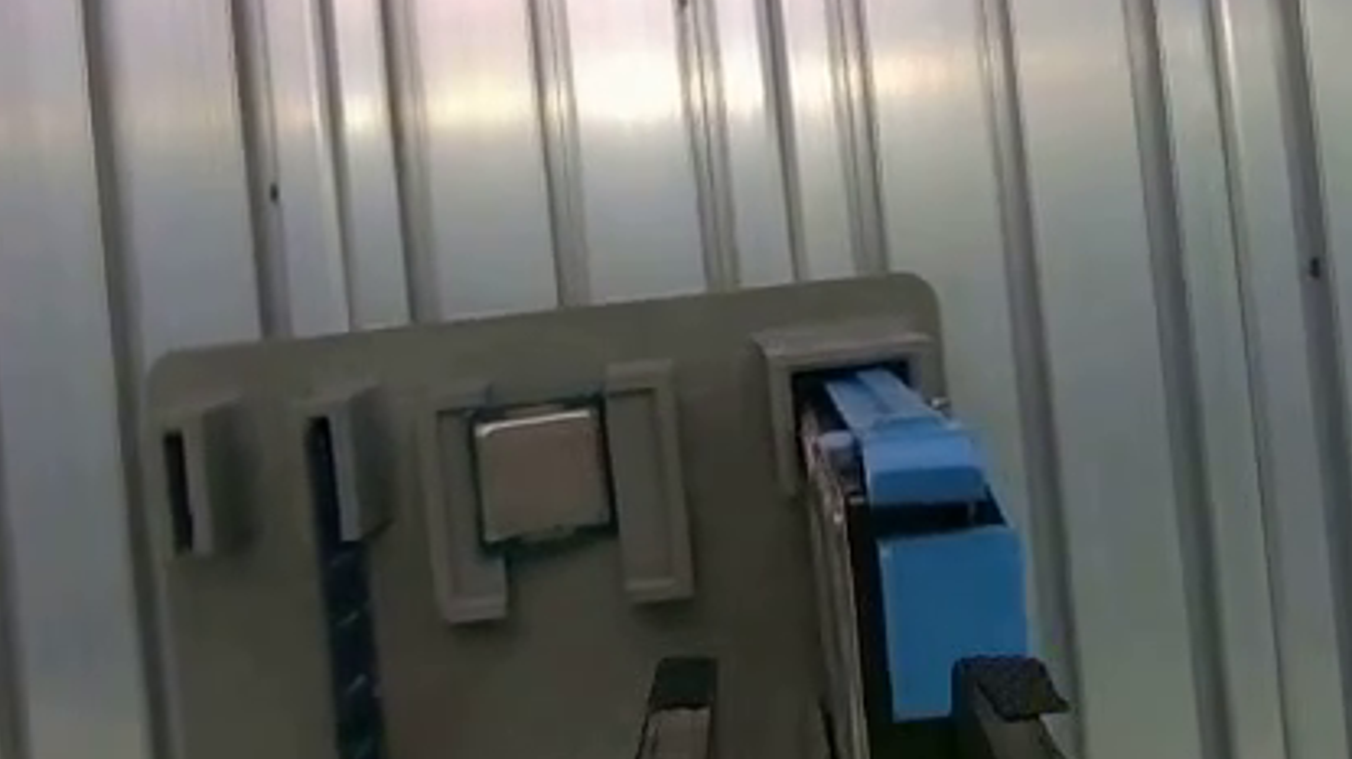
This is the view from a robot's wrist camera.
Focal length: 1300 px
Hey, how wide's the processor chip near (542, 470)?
32mm
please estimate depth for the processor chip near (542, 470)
327mm
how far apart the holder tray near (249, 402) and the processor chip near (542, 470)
80mm
